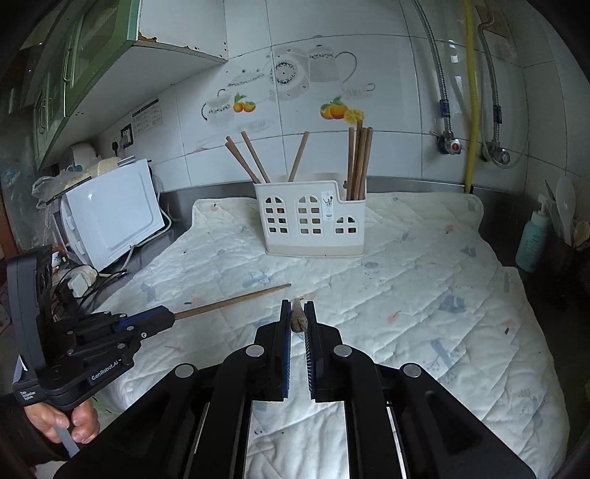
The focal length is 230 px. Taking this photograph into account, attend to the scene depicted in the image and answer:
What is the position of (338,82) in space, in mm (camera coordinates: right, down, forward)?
(98, -377, 400)

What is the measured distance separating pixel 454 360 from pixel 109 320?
14.24 inches

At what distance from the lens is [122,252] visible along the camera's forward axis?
0.521 metres

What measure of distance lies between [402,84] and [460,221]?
34.3 cm

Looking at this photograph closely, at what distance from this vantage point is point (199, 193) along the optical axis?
63.6cm

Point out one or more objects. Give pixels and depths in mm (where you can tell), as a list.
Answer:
- white house-shaped utensil holder (313, 221): 388 mm
- teal bottle (531, 240)
- white appliance (110, 213): 471 mm

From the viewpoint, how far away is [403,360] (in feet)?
0.675

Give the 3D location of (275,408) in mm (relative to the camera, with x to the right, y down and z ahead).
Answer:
(-18, 153, 181)

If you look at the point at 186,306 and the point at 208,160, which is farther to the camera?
the point at 208,160

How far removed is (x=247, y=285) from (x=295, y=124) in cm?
38.4

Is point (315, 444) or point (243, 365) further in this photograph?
point (315, 444)

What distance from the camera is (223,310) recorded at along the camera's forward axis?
31.4 cm

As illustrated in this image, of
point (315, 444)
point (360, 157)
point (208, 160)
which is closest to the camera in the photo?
point (315, 444)

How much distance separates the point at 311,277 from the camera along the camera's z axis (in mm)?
367

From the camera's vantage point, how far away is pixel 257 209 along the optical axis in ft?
1.911

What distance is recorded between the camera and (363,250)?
1.335 feet

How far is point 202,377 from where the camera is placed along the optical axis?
0.224 feet

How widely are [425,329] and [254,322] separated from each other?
22.2 centimetres
